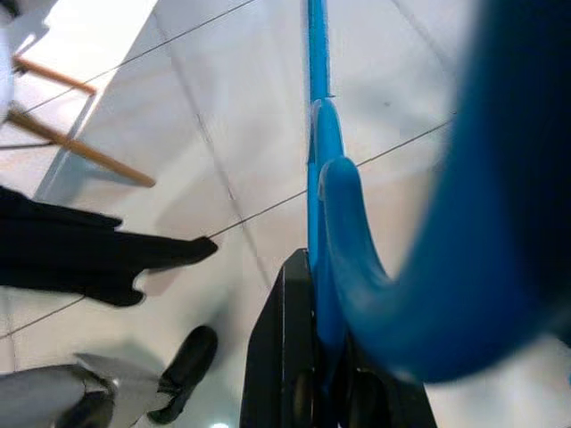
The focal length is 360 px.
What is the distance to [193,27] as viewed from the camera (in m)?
1.002

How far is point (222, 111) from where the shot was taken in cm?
90.5

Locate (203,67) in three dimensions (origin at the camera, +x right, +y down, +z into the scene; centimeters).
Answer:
(-21.7, -37.6, 95.4)

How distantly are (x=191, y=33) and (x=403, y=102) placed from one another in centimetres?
60.7

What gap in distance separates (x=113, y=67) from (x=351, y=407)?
113.5cm

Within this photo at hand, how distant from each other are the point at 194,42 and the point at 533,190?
108.6 centimetres

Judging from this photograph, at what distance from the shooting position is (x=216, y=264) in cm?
79.2

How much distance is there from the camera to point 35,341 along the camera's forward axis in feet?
2.637

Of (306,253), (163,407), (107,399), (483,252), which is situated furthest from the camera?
(163,407)

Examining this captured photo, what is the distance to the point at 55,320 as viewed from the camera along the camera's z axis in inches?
31.89

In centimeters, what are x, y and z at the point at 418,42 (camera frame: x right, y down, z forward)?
(32.6, -41.0, 88.3)

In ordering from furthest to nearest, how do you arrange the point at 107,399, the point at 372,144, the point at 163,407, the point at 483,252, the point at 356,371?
the point at 372,144, the point at 163,407, the point at 107,399, the point at 356,371, the point at 483,252

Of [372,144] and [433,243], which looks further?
[372,144]

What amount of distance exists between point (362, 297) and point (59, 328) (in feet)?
3.081

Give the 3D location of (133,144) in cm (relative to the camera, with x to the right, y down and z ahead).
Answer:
(-38.7, -16.6, 91.5)

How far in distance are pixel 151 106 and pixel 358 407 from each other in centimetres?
99.6

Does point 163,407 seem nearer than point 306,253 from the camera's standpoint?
No

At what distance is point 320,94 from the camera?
111mm

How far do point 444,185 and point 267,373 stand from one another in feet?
0.143

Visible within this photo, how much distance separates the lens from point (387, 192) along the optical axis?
79.0cm

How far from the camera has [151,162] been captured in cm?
89.1

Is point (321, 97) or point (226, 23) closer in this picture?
point (321, 97)

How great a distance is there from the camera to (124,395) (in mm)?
459
